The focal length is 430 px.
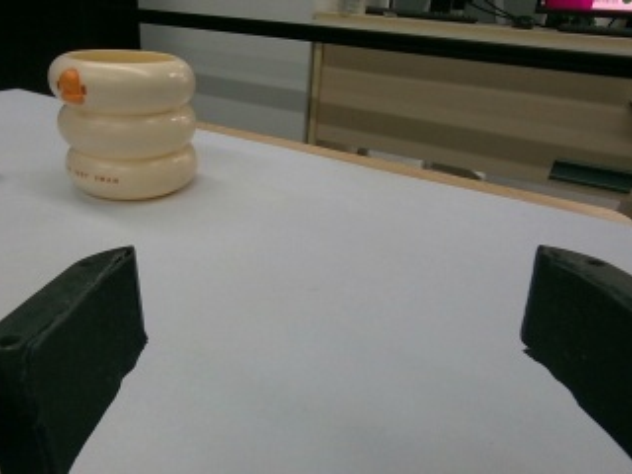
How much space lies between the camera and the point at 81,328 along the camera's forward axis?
0.068 m

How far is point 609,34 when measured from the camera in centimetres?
130.1

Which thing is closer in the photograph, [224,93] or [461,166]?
[461,166]

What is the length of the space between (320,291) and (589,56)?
0.970 metres

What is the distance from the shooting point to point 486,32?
121.0 cm

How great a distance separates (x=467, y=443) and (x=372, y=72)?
1385mm

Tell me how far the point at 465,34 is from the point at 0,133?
1153 millimetres

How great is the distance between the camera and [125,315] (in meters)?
0.082

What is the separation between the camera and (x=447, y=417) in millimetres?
180

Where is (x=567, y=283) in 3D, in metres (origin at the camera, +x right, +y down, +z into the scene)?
(0.049, 0.009, 0.086)

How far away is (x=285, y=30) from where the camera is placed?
1150 mm

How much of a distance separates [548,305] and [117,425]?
152mm

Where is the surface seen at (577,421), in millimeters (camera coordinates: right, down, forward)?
(110, 78, 185)

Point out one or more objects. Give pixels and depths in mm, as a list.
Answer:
- cup (129,119): 297 mm

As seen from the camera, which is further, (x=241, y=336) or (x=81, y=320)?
(x=241, y=336)

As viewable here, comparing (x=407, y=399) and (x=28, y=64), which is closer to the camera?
(x=407, y=399)

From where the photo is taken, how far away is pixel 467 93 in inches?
52.10

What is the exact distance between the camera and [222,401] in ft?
0.570
